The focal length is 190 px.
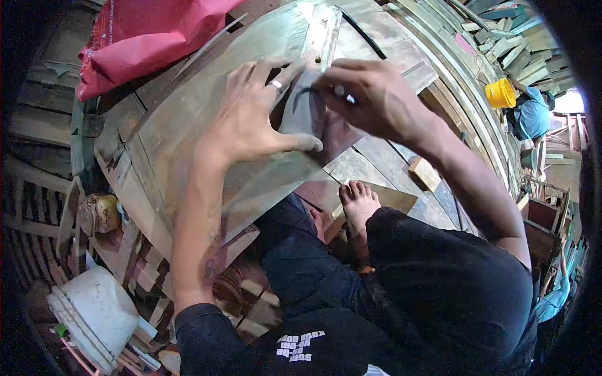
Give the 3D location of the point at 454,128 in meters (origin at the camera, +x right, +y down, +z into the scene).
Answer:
(0.947, -0.390, 0.842)

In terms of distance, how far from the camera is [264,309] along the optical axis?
1.078 metres

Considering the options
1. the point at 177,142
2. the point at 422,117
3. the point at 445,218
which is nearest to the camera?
the point at 422,117

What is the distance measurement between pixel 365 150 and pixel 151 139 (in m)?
0.944

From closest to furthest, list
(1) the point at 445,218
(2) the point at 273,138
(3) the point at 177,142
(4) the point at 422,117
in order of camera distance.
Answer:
(4) the point at 422,117 → (2) the point at 273,138 → (3) the point at 177,142 → (1) the point at 445,218

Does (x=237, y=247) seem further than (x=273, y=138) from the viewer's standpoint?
Yes

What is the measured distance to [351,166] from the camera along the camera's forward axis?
0.966 m

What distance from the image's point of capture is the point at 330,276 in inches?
15.24

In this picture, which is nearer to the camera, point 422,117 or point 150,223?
point 422,117

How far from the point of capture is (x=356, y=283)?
0.337m

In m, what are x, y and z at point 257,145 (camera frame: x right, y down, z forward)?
(-0.046, -0.052, 0.208)

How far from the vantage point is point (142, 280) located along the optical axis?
42.1 cm

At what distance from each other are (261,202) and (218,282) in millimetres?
698

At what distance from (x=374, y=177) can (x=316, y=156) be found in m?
0.809

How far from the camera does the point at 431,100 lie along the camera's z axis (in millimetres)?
831

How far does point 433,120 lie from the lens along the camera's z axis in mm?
162

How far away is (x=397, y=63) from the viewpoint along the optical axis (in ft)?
0.785

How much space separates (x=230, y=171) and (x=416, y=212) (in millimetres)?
507

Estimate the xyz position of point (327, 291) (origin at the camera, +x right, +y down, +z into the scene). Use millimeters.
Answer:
(61, 207, 362)

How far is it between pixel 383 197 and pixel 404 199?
0.381 ft

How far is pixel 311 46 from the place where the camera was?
217 mm

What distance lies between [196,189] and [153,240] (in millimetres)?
217
